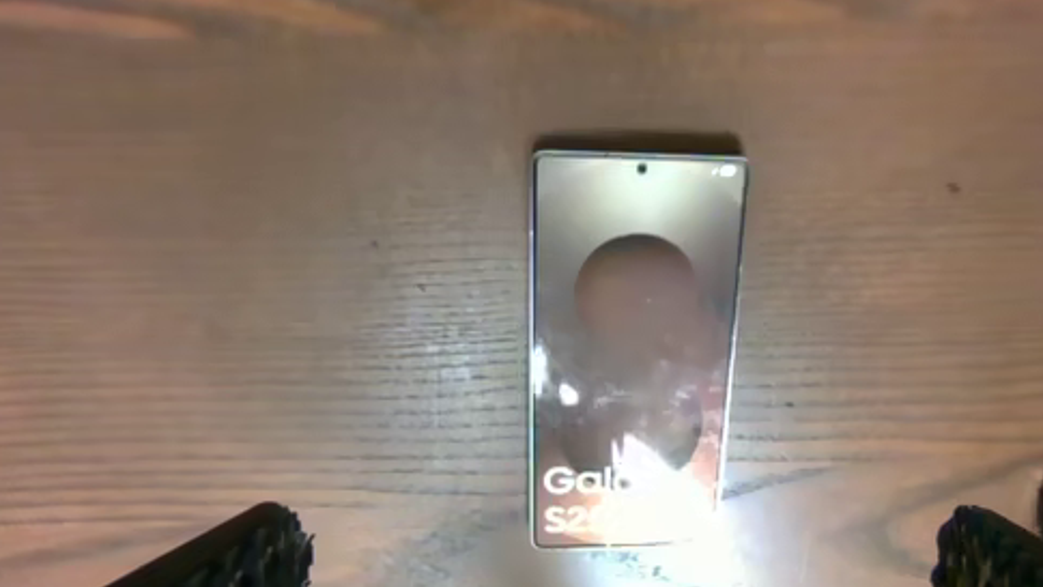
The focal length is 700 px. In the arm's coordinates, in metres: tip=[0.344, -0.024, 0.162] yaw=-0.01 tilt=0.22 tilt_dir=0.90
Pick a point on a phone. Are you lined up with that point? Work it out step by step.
Phone: pixel (637, 213)
Where the gripper would land: (561, 268)
Gap right in the picture ≈ 0.027 m
Gap up in the picture ≈ 0.020 m
Picture right, in the arm's axes = (cos(yaw), sin(yaw)) = (cos(-0.01), sin(-0.01)) = (1.000, -0.010)
Picture up, in the arm's axes = (-sin(yaw), cos(yaw)) = (0.010, 1.000)
Move = gap right × picture right + gap up × picture up = 0.027 × (1.000, -0.010) + 0.020 × (0.010, 1.000) = (0.027, 0.020) m
Goal = tip + move = (0.344, -0.024) + (0.027, 0.020) = (0.371, -0.004) m
Length of the move = √(0.027² + 0.020²) = 0.034 m
Lined up (within 0.02 m)? 0.034 ≥ 0.02, so no
